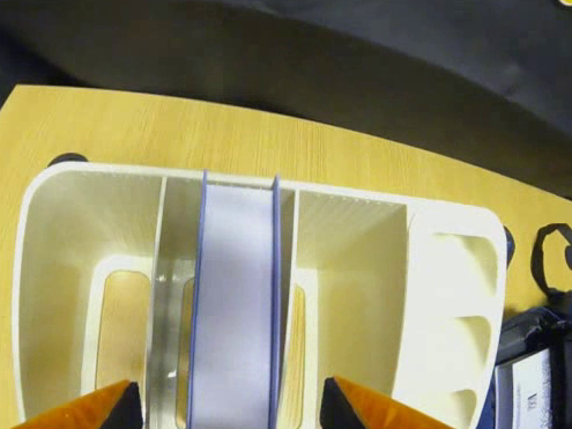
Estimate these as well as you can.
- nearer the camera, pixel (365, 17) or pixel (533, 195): pixel (365, 17)
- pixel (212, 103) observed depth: 18.8 inches
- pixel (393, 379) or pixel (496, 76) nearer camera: pixel (393, 379)
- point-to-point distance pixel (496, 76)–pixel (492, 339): 12.9 inches
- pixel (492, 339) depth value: 10.0 inches
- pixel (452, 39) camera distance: 12.7 inches
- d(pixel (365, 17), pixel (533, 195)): 20.1 inches
